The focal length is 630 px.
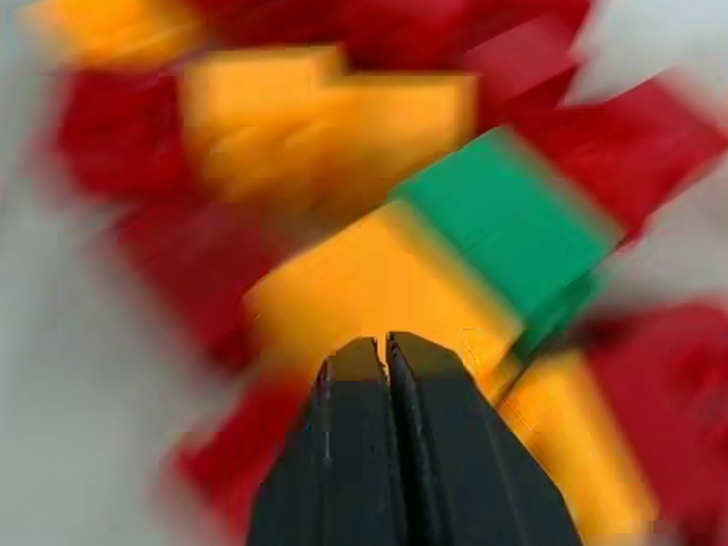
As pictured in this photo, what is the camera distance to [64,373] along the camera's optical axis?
13.4 centimetres

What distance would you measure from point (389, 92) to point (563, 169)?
0.044m

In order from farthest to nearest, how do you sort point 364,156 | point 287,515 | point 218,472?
1. point 364,156
2. point 218,472
3. point 287,515

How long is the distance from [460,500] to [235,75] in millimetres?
109

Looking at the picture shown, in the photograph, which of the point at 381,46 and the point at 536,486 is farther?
the point at 381,46

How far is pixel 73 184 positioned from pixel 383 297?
7.7 cm

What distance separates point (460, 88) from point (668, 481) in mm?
94

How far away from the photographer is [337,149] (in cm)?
14.7

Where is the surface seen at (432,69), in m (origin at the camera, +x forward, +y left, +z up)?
(0.163, -0.017, 0.052)

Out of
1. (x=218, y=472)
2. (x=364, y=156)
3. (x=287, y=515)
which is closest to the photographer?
(x=287, y=515)

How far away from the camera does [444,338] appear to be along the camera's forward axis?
0.362 ft

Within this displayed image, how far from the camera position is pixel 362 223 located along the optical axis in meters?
0.122

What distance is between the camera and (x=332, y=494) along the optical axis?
6.1cm

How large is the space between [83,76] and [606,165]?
124 millimetres

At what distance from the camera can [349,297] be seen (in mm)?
113

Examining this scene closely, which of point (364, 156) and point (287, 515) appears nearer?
point (287, 515)

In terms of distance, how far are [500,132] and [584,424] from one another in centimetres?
7.4

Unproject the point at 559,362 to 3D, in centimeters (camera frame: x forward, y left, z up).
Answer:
(11.6, -3.6, -1.7)

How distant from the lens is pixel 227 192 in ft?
0.477

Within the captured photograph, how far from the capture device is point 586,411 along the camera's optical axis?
110mm

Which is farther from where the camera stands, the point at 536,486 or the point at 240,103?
the point at 240,103

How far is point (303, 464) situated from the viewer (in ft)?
0.215

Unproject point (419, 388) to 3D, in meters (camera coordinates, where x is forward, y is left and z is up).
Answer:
(0.075, -0.007, -0.014)
